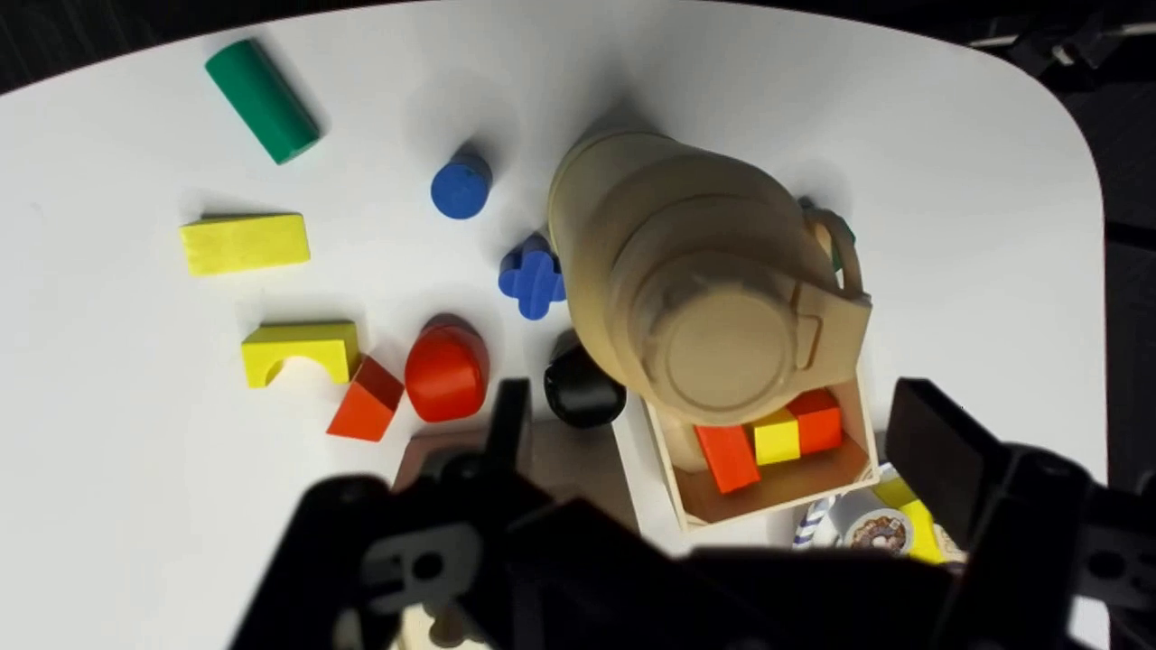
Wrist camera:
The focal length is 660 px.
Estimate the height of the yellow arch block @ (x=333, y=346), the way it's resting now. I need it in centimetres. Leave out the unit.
3.1
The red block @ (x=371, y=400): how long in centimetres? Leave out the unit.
4.8
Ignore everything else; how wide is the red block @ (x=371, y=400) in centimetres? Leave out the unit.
3.2
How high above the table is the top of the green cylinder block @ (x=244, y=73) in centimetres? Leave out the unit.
2.9
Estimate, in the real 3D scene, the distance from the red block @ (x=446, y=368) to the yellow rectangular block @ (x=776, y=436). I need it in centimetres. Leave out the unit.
22.5
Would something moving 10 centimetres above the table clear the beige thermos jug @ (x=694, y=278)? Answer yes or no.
No
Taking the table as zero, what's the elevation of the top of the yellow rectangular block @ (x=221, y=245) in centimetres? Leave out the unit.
1.9
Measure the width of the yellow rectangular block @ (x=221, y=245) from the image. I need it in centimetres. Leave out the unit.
3.2
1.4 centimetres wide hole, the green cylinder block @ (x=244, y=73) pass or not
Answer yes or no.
No
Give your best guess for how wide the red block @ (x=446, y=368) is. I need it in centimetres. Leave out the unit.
5.0
